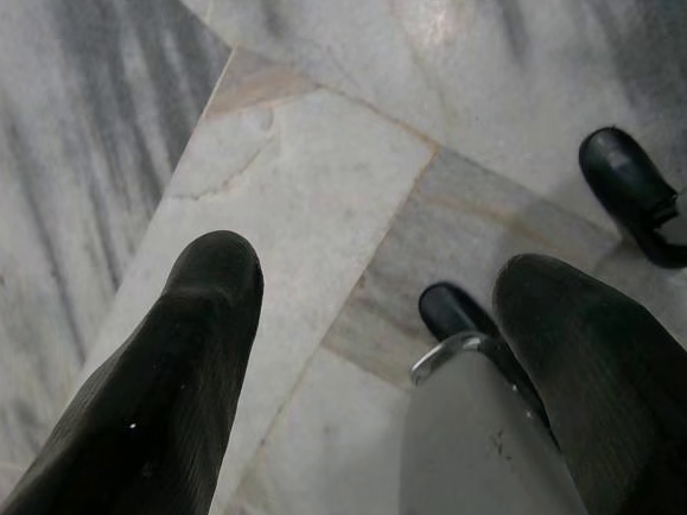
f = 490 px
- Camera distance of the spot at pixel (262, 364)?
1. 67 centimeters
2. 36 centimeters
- 1
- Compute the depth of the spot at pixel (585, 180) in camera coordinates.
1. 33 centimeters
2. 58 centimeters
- 2
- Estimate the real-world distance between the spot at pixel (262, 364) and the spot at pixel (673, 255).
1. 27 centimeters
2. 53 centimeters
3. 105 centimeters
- 2
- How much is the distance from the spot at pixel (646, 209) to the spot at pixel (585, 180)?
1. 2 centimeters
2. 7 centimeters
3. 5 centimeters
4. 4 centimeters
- 2
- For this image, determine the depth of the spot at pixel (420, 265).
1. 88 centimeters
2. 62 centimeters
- 2
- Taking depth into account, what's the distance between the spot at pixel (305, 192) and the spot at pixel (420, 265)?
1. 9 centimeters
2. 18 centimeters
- 2
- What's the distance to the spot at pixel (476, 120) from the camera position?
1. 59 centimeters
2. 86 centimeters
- 1
